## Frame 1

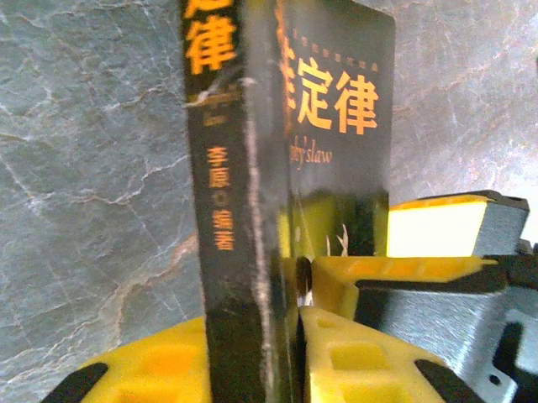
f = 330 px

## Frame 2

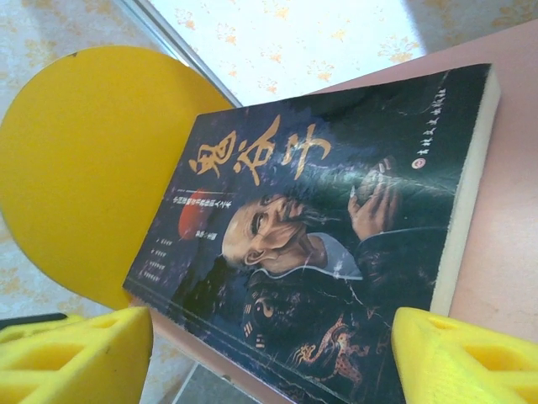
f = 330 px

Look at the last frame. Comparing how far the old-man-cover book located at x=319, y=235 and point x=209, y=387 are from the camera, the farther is point x=209, y=387.
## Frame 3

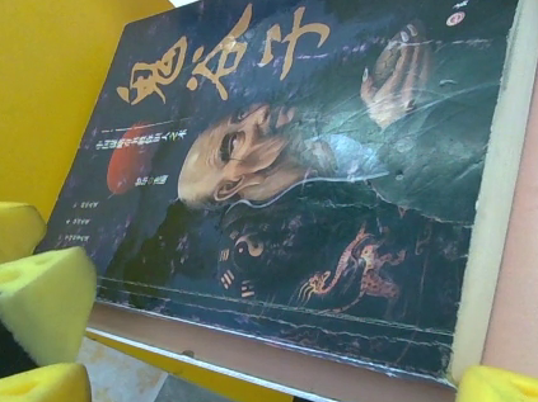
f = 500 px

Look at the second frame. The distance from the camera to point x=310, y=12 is 46.4 centimetres.
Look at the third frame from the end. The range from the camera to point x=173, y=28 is 12.2 centimetres.
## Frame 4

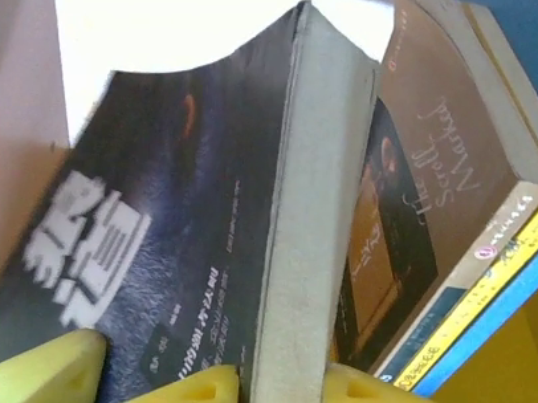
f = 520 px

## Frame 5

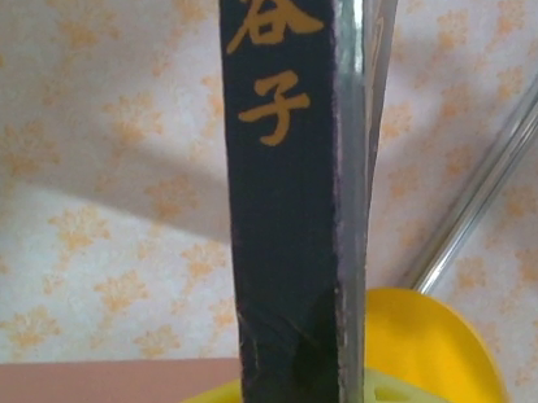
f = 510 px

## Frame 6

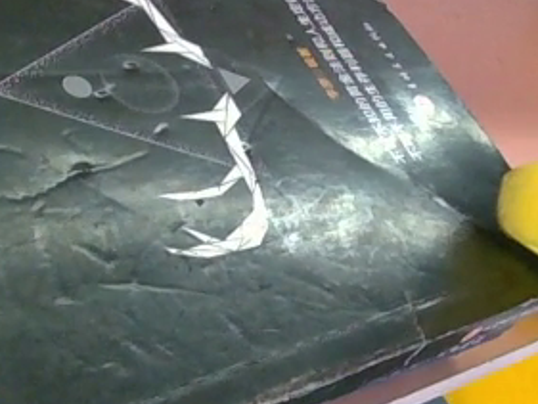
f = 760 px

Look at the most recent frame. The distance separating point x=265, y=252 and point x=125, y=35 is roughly 5.8 centimetres.
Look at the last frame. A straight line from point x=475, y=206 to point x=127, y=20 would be 9.2 centimetres long.
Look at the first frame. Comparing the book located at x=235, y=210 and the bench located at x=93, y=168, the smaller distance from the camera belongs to the book.
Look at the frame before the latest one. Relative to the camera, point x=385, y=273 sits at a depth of 74.7 centimetres.
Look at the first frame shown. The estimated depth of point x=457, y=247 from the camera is 16.0 centimetres.
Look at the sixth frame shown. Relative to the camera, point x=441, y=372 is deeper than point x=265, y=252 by 5.7 centimetres.
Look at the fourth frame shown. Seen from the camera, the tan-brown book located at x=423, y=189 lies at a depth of 24.9 centimetres.
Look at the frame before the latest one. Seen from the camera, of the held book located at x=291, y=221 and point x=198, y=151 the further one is point x=198, y=151.
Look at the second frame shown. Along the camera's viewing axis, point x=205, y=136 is 25.5 centimetres out.
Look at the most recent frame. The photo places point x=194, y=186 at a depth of 14.6 centimetres.
